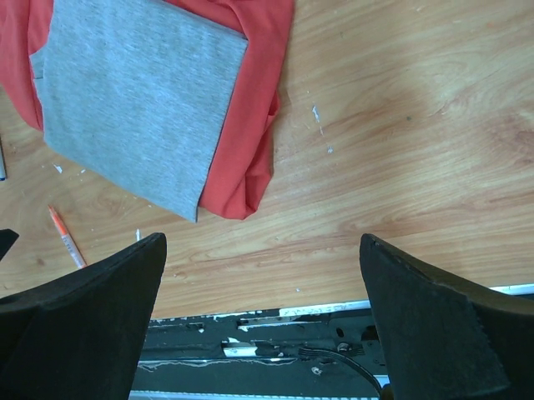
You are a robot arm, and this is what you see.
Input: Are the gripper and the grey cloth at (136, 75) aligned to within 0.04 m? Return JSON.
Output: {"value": false}
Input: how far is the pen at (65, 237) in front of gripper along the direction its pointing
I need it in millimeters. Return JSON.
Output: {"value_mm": 157}
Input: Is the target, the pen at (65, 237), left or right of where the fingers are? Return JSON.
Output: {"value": "left"}
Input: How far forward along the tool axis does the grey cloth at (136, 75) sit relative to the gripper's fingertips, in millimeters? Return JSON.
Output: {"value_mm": 175}
